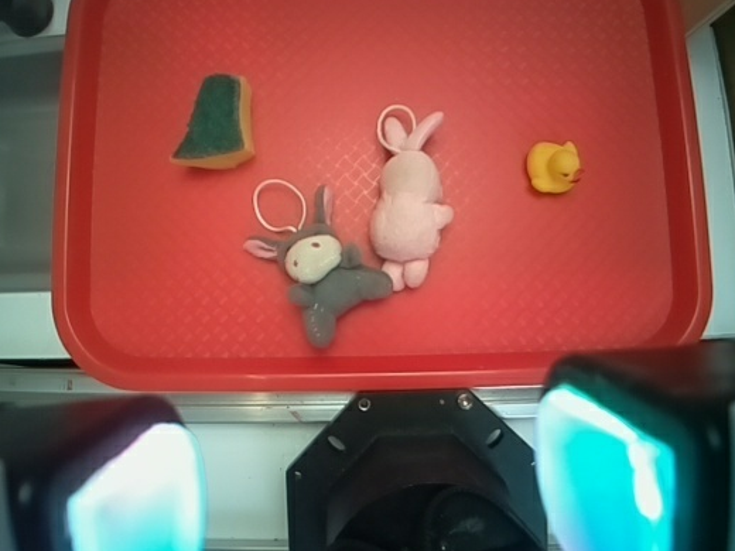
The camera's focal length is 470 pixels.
Query: The sponge at [218, 122] — depth, in cm? Digits only.
Result: 26.4
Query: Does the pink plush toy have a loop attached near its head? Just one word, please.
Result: Yes
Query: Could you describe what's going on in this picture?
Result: A red tray seen from above holds a few small items: a green and yellow sponge, a grey plush donkey, a pink plush rabbit and a yellow toy duck. Dark gripper parts with glowing teal pads show at the bottom of the view.
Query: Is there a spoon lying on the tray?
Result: No, there is no spoon on the tray.
